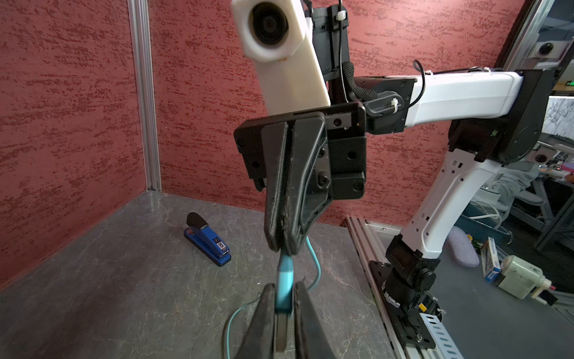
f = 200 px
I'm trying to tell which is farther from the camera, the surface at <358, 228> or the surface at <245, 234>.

The surface at <358, 228>.

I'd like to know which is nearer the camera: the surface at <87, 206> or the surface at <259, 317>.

The surface at <259, 317>.

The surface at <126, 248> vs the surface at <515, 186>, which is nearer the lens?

The surface at <126, 248>.

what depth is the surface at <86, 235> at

481 millimeters.

